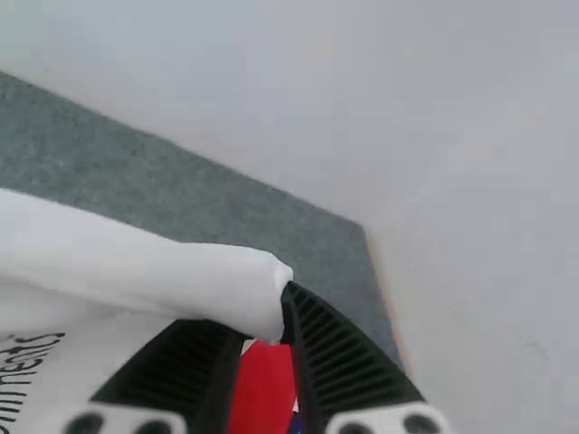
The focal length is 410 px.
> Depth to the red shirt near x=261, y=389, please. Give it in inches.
14.0 inches
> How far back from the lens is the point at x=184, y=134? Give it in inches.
23.3 inches
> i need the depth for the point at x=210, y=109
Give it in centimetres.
56.7 centimetres
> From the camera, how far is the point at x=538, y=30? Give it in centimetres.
51.7 centimetres
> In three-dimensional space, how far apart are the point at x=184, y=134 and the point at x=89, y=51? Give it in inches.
6.1 inches
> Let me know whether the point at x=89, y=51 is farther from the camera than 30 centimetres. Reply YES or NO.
YES
